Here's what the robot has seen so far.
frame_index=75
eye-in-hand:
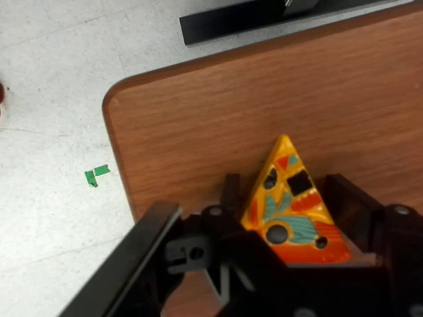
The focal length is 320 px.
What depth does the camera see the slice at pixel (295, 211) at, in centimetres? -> Approximately 15.2 cm.
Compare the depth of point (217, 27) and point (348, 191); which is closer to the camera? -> Point (348, 191).
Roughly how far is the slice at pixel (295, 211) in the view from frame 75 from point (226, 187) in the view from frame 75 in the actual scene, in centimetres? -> Approximately 3.5 cm.
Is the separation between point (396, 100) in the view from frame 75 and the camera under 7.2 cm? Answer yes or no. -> No.
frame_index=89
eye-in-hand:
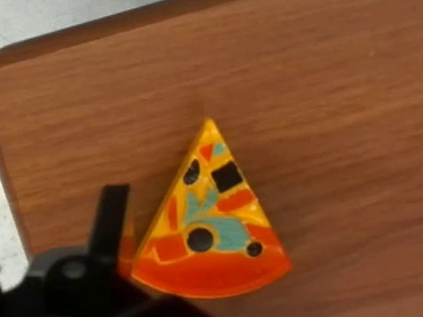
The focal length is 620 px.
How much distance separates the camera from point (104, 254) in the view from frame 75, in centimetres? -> Approximately 100.3 cm.
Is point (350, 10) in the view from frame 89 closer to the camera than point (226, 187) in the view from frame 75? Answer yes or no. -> No.
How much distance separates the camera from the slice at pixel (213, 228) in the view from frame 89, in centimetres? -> Approximately 25.2 cm.
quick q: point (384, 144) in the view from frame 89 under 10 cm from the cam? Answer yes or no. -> No.
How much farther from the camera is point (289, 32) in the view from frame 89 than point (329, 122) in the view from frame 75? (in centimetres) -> 8.3 cm.
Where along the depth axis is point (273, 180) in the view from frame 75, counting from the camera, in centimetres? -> Approximately 15.7 cm.
